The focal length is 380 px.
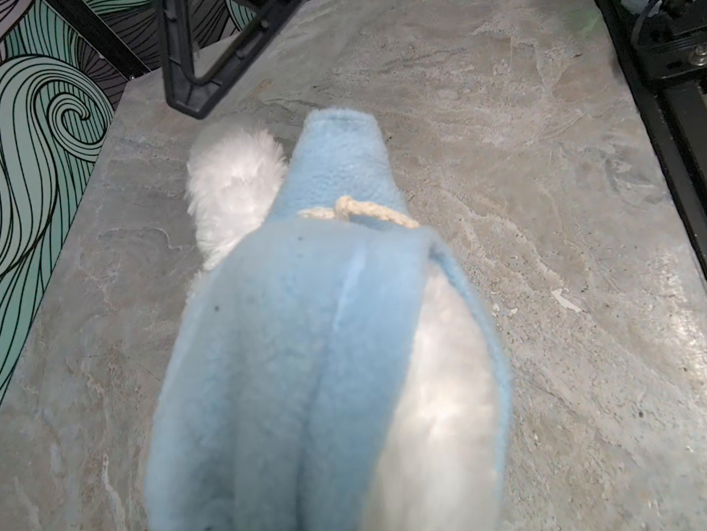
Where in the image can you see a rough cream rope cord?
[358, 211]

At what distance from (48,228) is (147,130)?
0.650ft

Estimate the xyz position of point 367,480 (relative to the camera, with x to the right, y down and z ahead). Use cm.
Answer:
(0.3, 3.5, 6.6)

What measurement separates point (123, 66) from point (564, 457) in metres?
0.90

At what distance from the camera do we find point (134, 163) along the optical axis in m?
0.60

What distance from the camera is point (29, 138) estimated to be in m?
0.63

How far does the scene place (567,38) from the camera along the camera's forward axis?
1.151ft

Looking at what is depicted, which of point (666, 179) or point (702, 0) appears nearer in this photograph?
point (666, 179)

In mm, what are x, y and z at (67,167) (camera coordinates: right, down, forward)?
(-448, -144, 664)

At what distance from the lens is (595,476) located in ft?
0.68

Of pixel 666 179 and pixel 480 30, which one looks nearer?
pixel 666 179

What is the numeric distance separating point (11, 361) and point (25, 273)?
114 millimetres

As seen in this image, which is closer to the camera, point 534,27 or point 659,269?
point 659,269

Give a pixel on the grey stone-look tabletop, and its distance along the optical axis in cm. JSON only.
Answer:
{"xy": [593, 257], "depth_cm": 26.0}

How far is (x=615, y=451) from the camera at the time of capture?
209 millimetres

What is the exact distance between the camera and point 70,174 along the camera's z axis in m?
0.67

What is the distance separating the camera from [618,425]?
21.3cm

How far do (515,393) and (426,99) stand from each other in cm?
28.8

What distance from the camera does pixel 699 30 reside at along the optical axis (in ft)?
0.92
